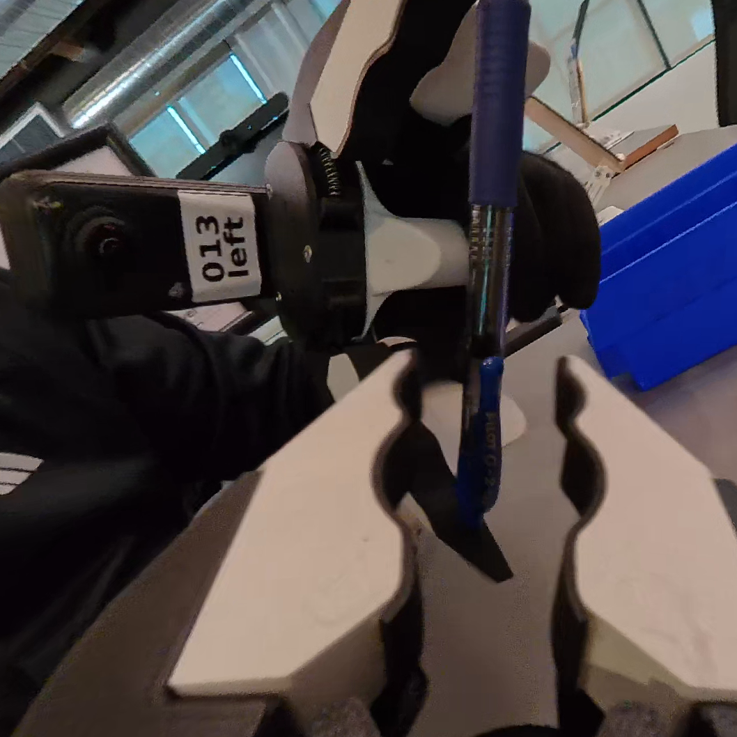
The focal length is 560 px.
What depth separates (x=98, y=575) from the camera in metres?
0.339

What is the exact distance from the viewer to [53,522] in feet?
1.073

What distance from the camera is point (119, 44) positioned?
5.045 meters

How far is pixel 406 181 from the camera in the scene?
0.676 ft

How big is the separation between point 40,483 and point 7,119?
18.541 ft

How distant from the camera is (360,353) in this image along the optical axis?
0.652ft

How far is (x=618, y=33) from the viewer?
4.523 metres

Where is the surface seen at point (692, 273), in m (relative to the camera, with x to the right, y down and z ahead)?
(0.238, -0.068, 0.373)

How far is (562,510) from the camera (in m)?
0.359

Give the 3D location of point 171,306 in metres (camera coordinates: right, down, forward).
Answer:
(-0.065, -0.020, 0.224)

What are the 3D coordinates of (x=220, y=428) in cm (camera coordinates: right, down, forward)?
(-9.8, 4.8, 43.9)

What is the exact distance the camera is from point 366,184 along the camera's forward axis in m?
0.205

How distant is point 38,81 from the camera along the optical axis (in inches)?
198.58
